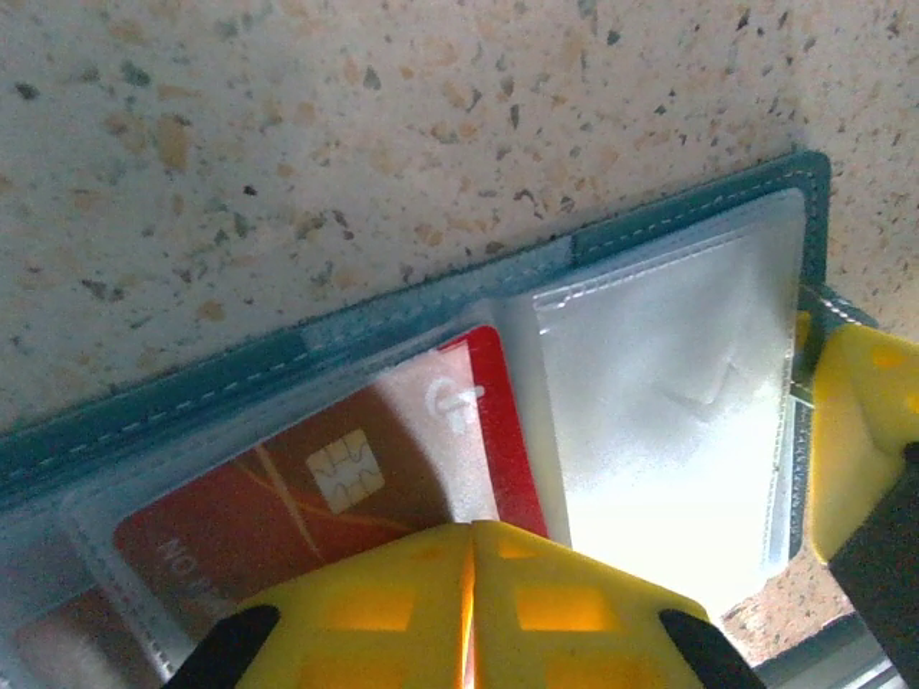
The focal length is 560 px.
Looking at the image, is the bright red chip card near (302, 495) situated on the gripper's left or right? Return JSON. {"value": "left"}
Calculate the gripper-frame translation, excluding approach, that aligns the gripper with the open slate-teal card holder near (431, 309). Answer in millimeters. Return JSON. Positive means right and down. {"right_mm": -5, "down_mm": -40}
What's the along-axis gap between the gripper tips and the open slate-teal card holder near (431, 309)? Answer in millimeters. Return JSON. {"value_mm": 8}
